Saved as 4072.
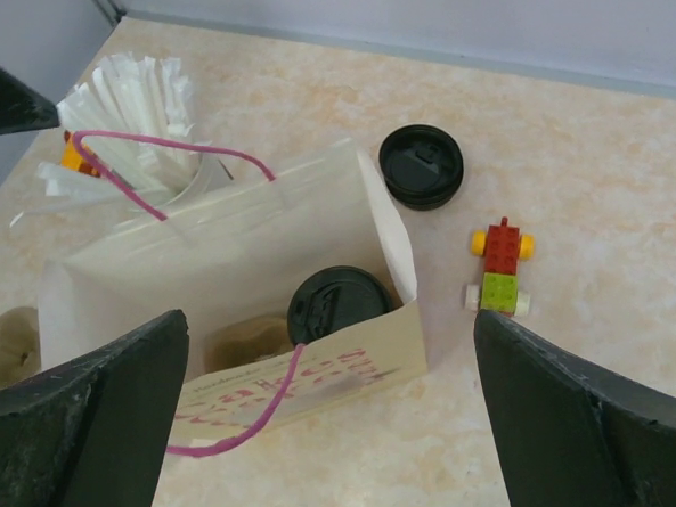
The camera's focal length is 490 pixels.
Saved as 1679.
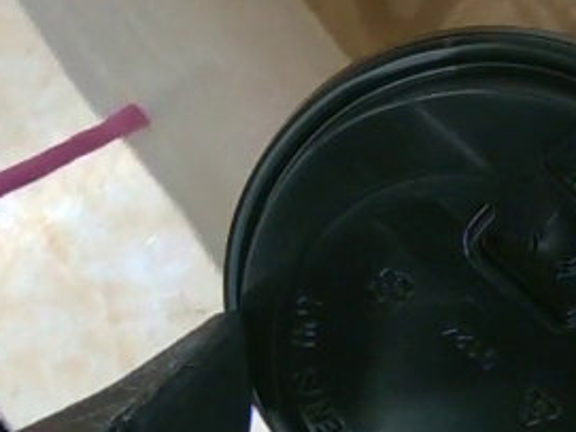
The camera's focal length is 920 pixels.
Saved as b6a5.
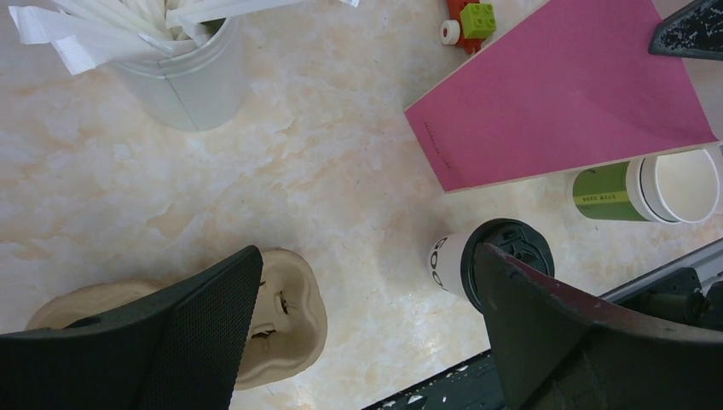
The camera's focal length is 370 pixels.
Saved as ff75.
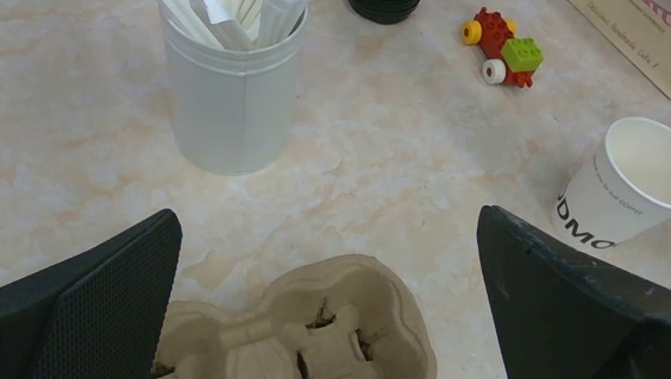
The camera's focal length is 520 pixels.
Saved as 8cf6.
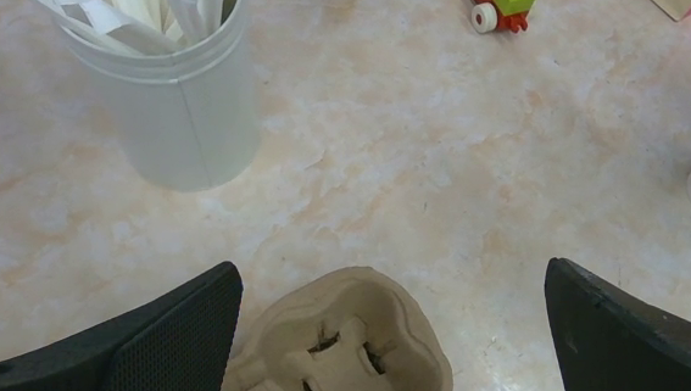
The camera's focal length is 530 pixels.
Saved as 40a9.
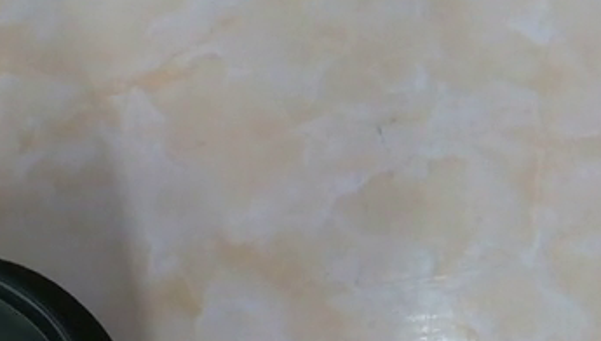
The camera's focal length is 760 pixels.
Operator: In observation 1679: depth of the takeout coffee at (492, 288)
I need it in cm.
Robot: 13.8 cm
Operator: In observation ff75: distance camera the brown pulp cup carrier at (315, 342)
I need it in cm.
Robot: 35.6 cm
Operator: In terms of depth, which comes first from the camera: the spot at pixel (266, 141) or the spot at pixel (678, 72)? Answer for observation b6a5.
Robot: The spot at pixel (678, 72)
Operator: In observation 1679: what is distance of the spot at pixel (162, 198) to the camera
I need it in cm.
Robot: 43.5 cm
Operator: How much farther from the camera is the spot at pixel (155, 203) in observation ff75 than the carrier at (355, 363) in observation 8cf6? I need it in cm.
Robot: 10.2 cm
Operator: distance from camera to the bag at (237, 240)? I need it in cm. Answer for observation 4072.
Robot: 36.2 cm
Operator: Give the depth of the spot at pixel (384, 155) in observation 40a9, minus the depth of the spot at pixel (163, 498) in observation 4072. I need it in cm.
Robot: -30.1 cm
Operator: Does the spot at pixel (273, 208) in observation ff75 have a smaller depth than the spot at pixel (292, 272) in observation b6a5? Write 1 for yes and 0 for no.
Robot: 0
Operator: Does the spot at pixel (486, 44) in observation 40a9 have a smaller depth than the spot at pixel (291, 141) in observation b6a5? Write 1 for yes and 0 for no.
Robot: 1
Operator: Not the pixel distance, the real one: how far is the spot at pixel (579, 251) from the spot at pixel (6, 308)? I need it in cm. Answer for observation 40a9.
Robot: 14.3 cm
